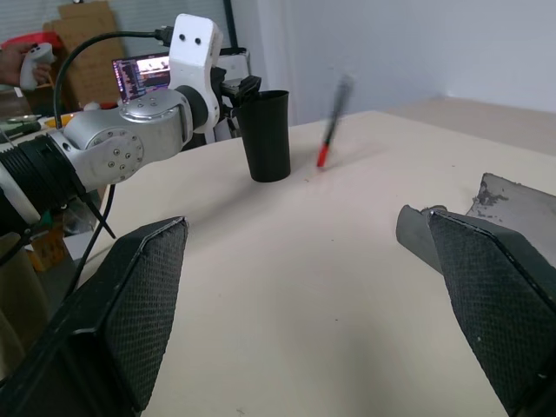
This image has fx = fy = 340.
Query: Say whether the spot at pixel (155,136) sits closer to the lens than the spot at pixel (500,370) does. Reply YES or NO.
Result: NO
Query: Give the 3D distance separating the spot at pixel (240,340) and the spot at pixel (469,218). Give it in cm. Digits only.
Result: 19.3
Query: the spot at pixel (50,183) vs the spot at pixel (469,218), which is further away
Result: spot at pixel (50,183)
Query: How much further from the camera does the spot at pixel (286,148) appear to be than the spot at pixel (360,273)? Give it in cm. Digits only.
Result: 19.2
